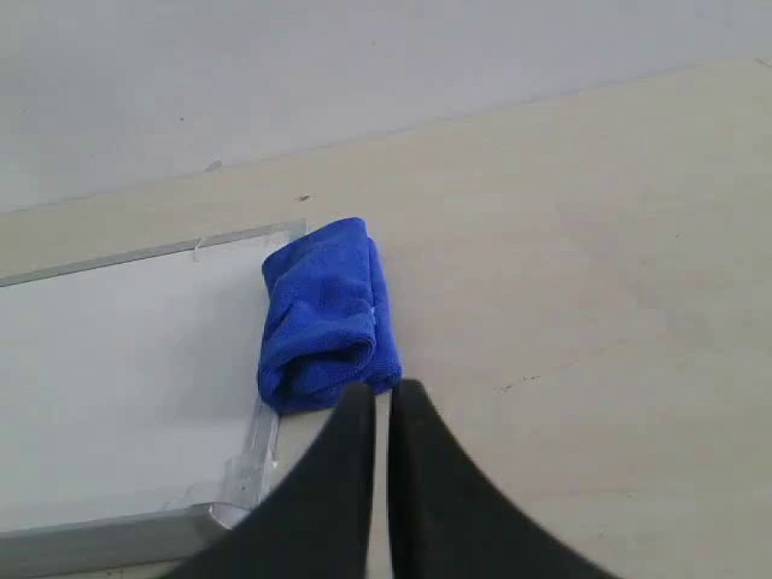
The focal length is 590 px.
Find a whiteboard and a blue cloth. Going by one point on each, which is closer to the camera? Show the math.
Whiteboard: at (129, 358), depth ≈ 43.7 cm
Blue cloth: at (328, 338), depth ≈ 34.7 cm
Depths: 34.7 < 43.7
Closer to the camera: blue cloth
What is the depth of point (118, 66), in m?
0.62
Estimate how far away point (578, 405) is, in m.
0.32
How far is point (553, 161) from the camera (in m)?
0.55
